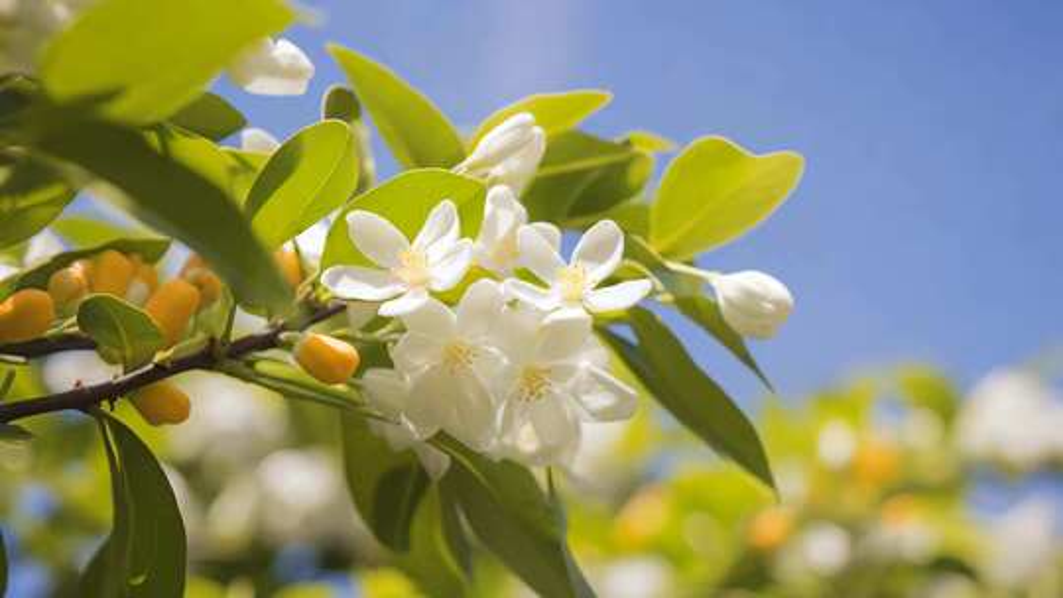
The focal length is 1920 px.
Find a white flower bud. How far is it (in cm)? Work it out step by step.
Location: (272, 69)
Endpoints: (229, 67), (312, 69)
Apparent size = √((312 − 229)² + (69 − 67)²) = 83 px
Physical size ≈ 1.6 cm
Depth = focal length × physical size ÷ apparent size = 1920 × 1.6 ÷ 83 = 37.0 cm
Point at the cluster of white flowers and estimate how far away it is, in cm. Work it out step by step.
Location: (499, 319)
Endpoints: (475, 150), (514, 457)
Apparent size = √((514 − 475)² + (457 − 150)²) = 309 px
Physical size ≈ 6.1 cm
Depth = focal length × physical size ÷ apparent size = 1920 × 6.1 ÷ 309 = 37.9 cm
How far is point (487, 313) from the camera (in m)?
0.372
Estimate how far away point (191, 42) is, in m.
0.294
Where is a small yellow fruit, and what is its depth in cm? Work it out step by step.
Location: (172, 307)
Endpoints: (166, 345), (182, 280)
Apparent size = √((182 − 166)² + (345 − 280)²) = 67 px
Physical size ≈ 1.4 cm
Depth = focal length × physical size ÷ apparent size = 1920 × 1.4 ÷ 67 = 40.1 cm
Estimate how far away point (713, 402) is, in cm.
42.0
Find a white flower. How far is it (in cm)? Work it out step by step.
Location: (453, 364)
Endpoints: (449, 433), (471, 286)
Apparent size = √((471 − 449)² + (433 − 286)²) = 149 px
Physical size ≈ 2.9 cm
Depth = focal length × physical size ÷ apparent size = 1920 × 2.9 ÷ 149 = 37.4 cm
